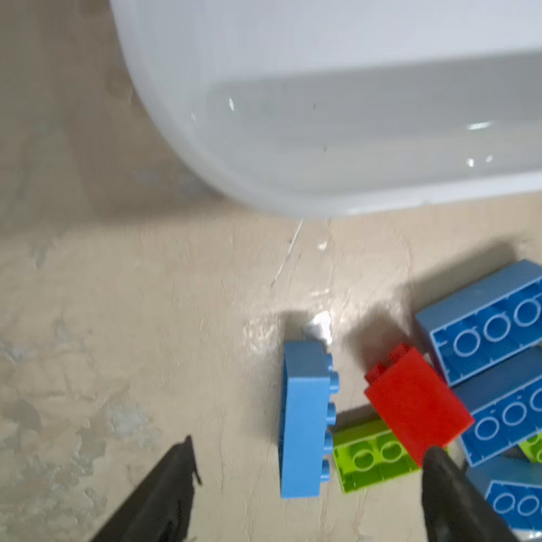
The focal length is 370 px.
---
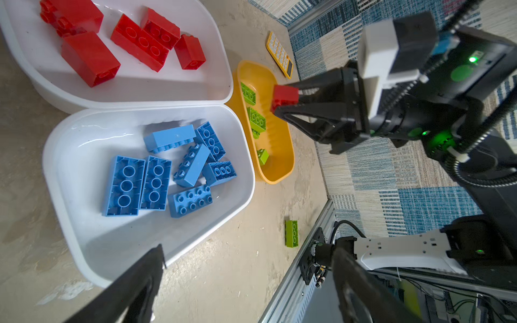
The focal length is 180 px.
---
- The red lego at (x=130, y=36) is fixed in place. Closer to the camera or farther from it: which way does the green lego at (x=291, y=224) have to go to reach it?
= closer
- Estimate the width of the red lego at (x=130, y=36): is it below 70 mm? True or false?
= true
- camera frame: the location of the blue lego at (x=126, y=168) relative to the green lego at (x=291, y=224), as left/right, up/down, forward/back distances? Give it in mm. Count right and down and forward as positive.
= -264, -159, -270
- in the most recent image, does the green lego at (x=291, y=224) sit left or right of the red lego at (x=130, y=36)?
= right
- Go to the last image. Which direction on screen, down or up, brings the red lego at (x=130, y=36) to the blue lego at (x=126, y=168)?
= down
